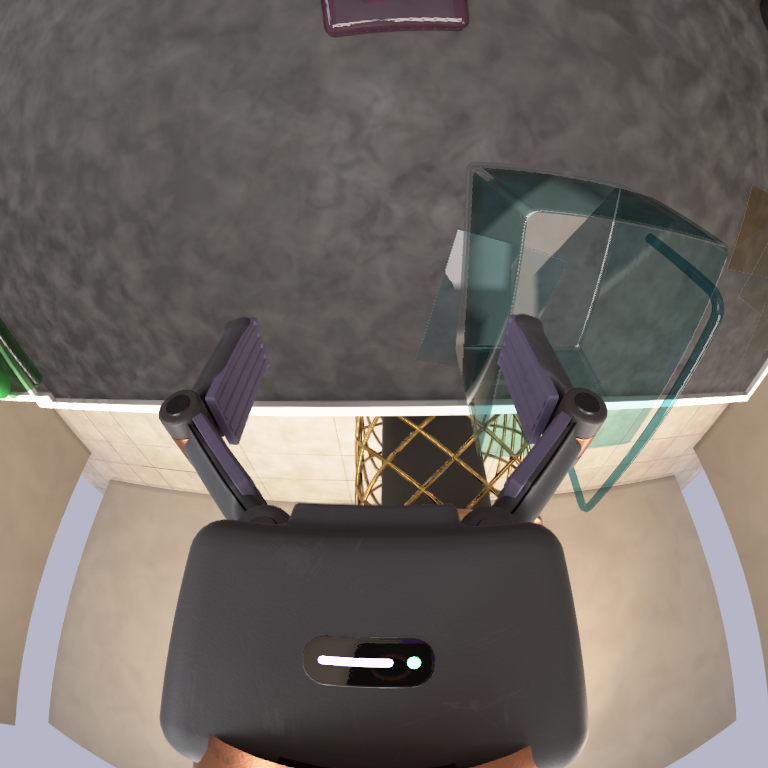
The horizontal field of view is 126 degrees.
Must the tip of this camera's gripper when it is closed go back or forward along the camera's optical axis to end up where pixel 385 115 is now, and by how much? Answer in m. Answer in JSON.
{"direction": "forward", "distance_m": 0.136}

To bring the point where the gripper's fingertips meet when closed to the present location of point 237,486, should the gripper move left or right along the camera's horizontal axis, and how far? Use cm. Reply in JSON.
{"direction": "left", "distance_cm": 3.4}

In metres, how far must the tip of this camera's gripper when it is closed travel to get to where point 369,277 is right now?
0.29

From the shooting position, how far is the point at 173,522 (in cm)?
222.4

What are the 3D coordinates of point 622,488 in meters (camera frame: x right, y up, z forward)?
(1.978, -0.867, 2.334)

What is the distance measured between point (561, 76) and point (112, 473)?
138.62 inches

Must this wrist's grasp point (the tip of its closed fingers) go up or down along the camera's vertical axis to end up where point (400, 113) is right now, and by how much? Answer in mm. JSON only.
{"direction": "up", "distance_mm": 246}

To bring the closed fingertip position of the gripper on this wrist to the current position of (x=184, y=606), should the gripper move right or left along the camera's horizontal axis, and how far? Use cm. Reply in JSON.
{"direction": "left", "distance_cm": 3.3}

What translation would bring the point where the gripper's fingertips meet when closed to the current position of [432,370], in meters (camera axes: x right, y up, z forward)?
(0.072, 0.002, 0.376)

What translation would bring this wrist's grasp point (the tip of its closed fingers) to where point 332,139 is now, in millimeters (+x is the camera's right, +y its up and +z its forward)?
(-51, 227, 153)

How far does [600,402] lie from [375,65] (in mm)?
346

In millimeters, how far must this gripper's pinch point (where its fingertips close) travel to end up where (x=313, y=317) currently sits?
331

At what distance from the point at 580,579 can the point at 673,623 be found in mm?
931

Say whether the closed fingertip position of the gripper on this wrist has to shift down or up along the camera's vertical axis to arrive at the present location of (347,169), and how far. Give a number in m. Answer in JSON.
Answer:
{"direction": "up", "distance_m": 0.203}

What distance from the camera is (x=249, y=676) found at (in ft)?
0.12

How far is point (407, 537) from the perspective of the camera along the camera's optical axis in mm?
55

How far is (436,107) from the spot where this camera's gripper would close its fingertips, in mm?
287

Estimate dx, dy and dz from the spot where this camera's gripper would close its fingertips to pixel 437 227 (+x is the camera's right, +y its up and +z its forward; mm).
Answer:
(60, 156, 223)

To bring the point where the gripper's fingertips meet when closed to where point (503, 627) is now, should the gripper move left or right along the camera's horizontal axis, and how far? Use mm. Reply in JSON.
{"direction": "right", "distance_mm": 19}

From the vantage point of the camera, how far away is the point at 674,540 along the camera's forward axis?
192.3 centimetres
